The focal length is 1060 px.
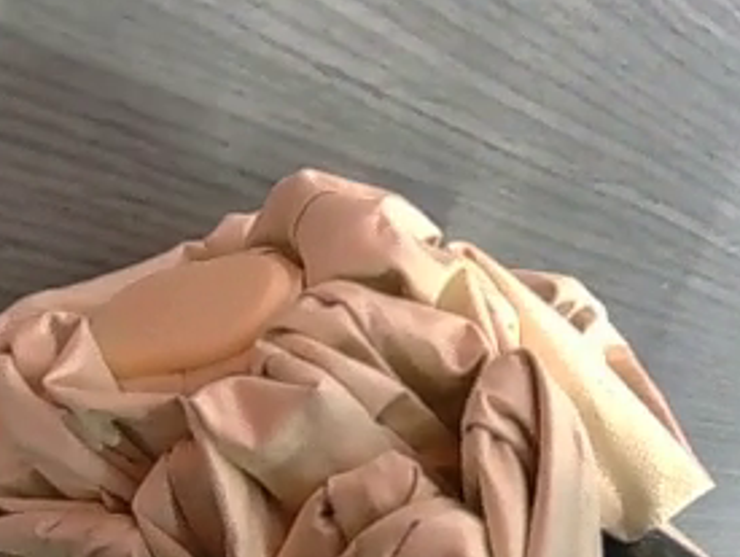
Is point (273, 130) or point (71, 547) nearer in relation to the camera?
point (71, 547)

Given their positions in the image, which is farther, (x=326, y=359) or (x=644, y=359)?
(x=644, y=359)

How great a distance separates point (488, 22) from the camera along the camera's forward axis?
168 millimetres

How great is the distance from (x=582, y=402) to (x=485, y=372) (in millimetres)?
17

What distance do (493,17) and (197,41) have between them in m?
0.05

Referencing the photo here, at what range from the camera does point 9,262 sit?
4.99 inches

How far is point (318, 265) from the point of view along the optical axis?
0.375 feet

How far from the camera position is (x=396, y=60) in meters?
0.16

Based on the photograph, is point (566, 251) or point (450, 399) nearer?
point (450, 399)

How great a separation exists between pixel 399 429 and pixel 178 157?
5.2 cm

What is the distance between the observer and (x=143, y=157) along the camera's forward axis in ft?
0.44

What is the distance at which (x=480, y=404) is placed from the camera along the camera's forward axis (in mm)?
107

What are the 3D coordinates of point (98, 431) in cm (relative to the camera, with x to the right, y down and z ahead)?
(-2.7, 1.5, 10.3)

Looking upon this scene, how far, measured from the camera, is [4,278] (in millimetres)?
127

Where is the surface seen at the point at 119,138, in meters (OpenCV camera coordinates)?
(-0.030, -0.017, 0.132)

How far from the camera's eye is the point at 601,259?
0.679 ft

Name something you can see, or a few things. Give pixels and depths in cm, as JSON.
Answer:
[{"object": "umbrella", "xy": [310, 453], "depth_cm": 10.1}]
